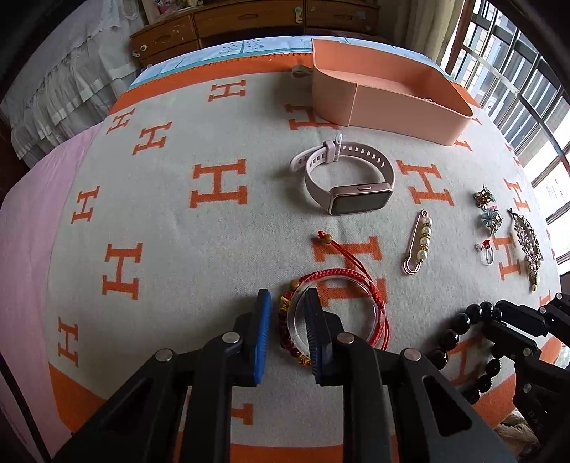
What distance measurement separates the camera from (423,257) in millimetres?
126

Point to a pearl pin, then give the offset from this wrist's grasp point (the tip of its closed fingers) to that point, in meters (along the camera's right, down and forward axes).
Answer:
(419,242), offset (0.096, -0.034, 0.004)

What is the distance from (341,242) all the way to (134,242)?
0.516 feet

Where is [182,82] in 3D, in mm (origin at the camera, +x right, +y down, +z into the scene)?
(-151, -237, 237)

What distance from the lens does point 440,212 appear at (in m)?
0.143

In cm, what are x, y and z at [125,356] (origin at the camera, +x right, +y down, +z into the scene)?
(-11.9, 8.6, 11.5)

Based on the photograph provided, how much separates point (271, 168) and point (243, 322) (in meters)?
0.117

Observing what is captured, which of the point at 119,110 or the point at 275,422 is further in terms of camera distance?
the point at 119,110

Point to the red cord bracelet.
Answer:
(342, 285)

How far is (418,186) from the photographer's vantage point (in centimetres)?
15.3

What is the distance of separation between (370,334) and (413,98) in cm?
18.8

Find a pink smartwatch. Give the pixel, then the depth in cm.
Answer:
(349,178), 15.6 cm

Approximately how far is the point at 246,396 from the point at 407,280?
12.6cm

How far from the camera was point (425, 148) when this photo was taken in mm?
168

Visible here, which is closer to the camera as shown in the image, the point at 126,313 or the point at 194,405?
the point at 194,405

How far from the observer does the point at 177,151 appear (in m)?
0.178

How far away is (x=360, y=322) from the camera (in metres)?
0.121

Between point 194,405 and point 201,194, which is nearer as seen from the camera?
point 194,405

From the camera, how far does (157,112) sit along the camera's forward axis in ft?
0.693

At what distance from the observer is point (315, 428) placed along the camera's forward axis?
9.8cm
